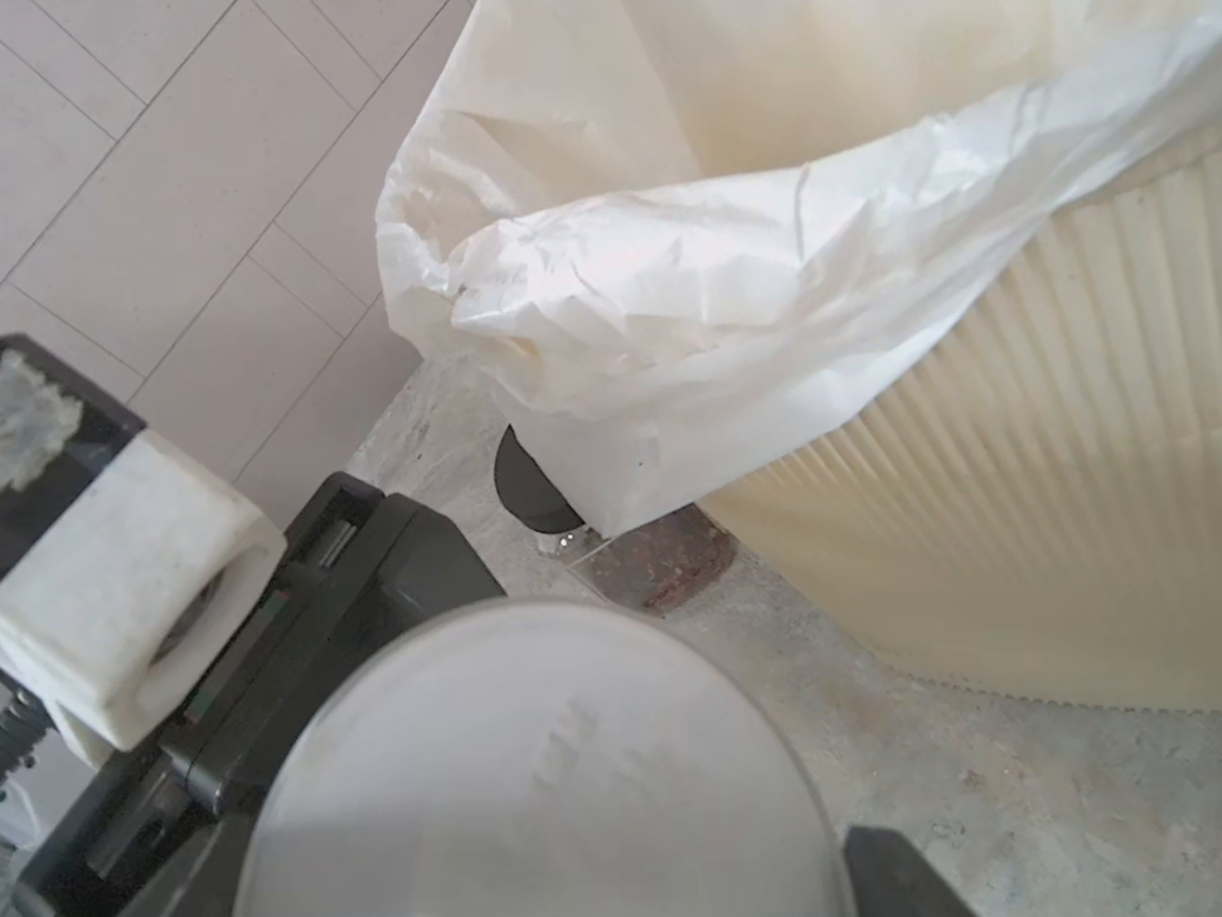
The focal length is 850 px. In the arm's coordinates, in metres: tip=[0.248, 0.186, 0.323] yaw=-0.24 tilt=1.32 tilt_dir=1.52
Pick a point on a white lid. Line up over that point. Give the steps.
White lid: at (542, 896)
Going straight down, the gripper lands at: (547, 868)
Offset right in the image ~ 0.007 m
Offset up in the image ~ -0.007 m
Image right, in the arm's axes = (cos(yaw), sin(yaw)) = (cos(-0.24), sin(-0.24)) = (0.971, -0.238)
Image up, in the arm's axes = (-sin(yaw), cos(yaw)) = (0.238, 0.971)
Move = offset right * image right + offset up * image up = 0.007 * (0.971, -0.238) + (-0.007) * (0.238, 0.971) = (0.005, -0.008) m
Goal = tip + move = (0.248, 0.186) + (0.005, -0.008) = (0.253, 0.178) m
Distance to move = sqrt(0.005**2 + (-0.008)**2) = 0.009 m
Lined up to begin with (within 0.02 m)? 0.009 < 0.02, so yes
